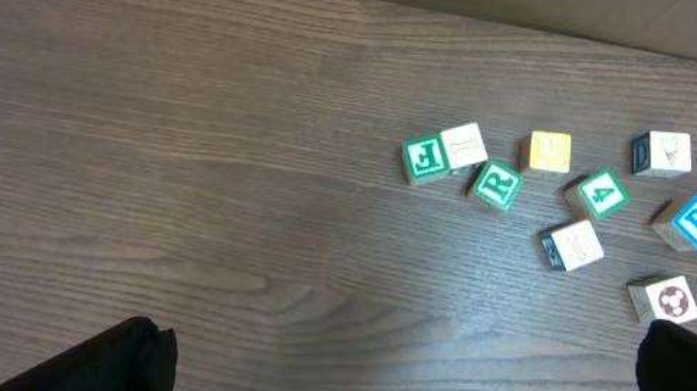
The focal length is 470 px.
For a two-finger grasp, how wide is the yellow cube at <546, 148> (centimetres)? Reply in plain English. Answer: 3.5 cm or so.
Range to the yellow cube at <546, 148> (centimetres)? Reply in plain English. Answer: About 35.6 cm from the camera.
